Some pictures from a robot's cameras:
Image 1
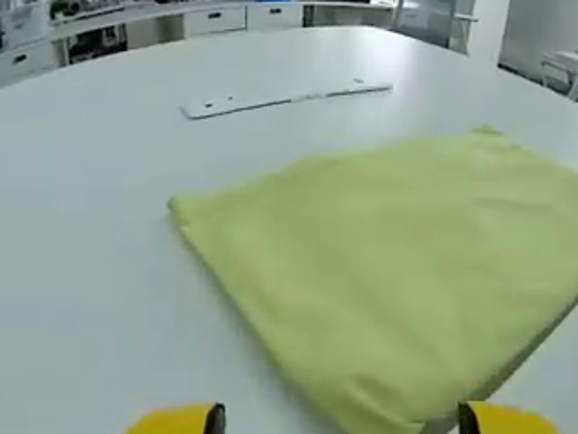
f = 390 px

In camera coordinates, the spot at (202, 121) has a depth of 15.8 in.
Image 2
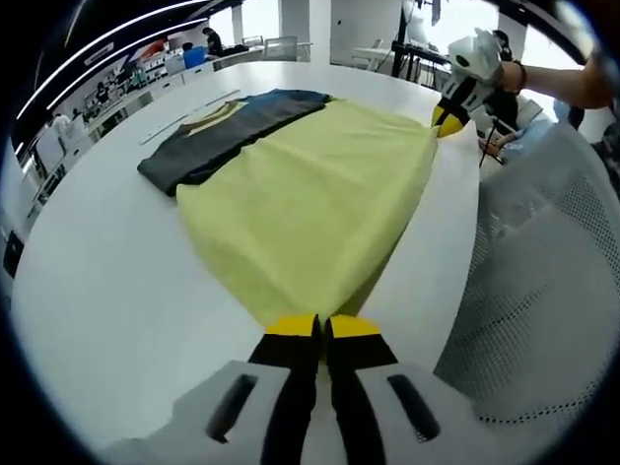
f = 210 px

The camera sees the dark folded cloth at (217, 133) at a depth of 10.5 in.
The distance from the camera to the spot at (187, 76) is 57.5 in.
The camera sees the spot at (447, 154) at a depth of 9.2 in.
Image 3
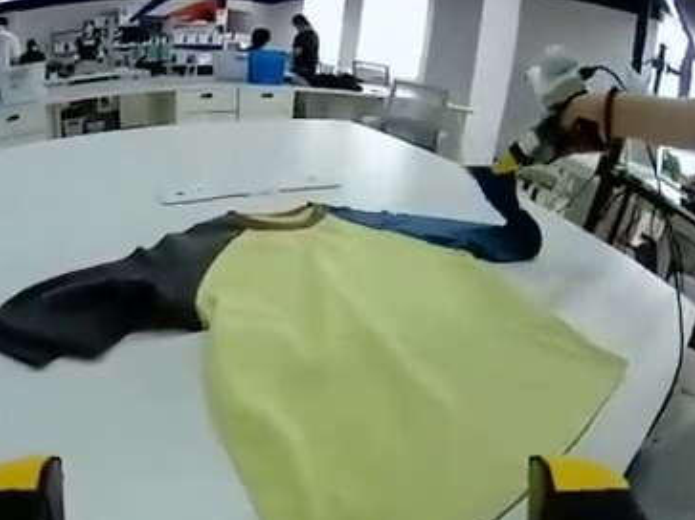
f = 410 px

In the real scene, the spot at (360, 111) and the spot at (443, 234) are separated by 115.4 in, point to point.
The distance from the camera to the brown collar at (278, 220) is 19.3 in.
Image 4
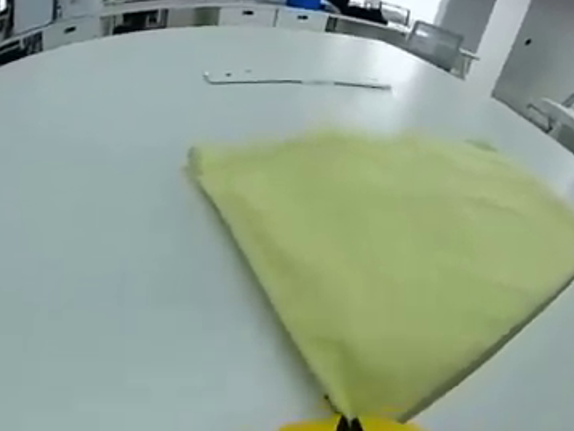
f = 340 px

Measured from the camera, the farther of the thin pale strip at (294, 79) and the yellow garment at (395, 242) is the thin pale strip.
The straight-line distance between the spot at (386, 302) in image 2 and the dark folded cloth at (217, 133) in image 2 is 12.1 in.
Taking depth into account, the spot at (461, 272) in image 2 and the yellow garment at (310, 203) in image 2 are 5.6 in apart.
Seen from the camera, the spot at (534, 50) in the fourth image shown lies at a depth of 135.3 in.
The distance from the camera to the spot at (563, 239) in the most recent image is 9.4 in.
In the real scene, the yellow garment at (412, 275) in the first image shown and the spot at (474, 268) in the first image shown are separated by 1.6 in, point to point.
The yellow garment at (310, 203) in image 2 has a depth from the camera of 7.0 in.
